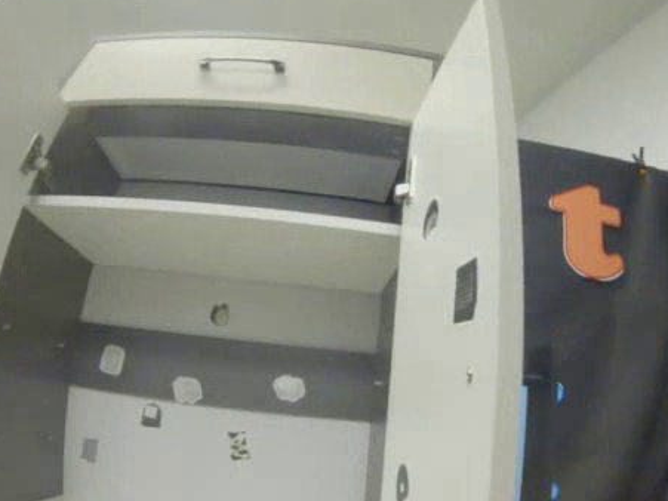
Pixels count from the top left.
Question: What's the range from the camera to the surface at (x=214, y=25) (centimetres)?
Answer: 201.2

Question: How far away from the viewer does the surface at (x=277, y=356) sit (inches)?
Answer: 30.6

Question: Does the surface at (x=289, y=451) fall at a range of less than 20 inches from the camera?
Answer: no

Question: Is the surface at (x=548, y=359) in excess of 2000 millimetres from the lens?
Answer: no

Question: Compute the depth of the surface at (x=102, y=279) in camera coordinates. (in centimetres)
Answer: 78.4

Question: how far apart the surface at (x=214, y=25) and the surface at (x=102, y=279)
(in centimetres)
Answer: 178.8

